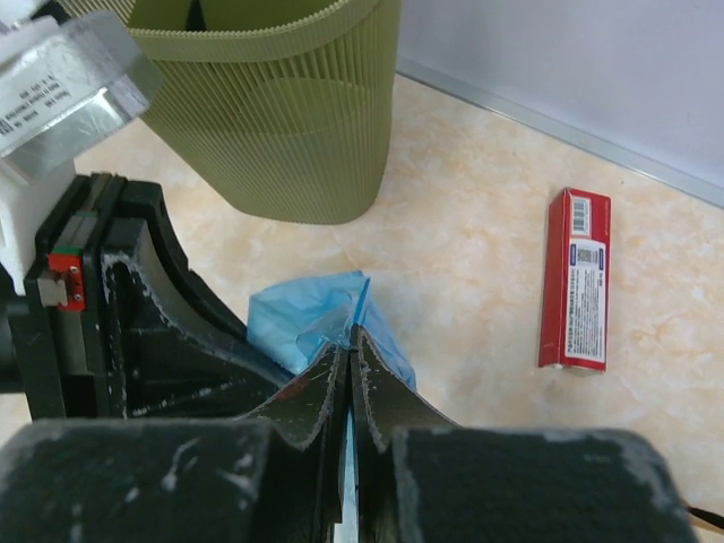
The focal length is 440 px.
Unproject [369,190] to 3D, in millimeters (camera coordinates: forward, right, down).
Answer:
(475, 8, -90)

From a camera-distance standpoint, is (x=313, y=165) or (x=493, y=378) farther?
(x=493, y=378)

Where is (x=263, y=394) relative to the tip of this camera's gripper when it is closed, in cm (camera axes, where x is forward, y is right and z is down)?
(4.9, -4.1, 3.3)

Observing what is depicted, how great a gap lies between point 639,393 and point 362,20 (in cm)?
42.5

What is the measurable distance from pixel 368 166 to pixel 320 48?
182 millimetres

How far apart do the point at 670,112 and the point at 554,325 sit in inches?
10.44

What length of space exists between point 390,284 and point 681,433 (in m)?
0.319

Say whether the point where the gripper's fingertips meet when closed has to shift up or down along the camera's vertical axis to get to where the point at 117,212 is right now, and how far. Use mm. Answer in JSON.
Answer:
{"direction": "up", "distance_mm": 43}

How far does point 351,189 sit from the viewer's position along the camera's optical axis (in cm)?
43.8

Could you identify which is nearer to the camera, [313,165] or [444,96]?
[313,165]

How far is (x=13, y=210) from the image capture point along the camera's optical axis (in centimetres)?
12.0

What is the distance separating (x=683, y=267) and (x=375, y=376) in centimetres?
50.7

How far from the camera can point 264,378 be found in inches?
7.62

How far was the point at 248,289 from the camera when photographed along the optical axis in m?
0.503

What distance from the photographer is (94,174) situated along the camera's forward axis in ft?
0.561

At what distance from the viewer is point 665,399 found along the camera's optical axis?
43.4cm

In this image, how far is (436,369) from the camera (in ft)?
1.512

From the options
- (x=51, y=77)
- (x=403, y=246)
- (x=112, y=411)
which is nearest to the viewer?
(x=51, y=77)

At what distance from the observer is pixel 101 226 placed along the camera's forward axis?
5.53 inches

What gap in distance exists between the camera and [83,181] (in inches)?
6.23

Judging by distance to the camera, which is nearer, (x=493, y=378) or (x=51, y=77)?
(x=51, y=77)

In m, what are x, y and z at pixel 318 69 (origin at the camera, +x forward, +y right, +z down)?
(0.262, -0.026, -0.122)

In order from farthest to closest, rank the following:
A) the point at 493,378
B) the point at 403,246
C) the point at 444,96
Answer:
the point at 444,96 → the point at 403,246 → the point at 493,378

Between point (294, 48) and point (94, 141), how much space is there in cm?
15.1

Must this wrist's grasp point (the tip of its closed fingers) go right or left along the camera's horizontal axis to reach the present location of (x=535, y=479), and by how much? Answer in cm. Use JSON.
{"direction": "right", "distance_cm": 1.6}

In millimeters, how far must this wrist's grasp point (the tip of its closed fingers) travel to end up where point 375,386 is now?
57

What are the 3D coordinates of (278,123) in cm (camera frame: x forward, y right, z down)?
(30.8, -5.8, -10.6)
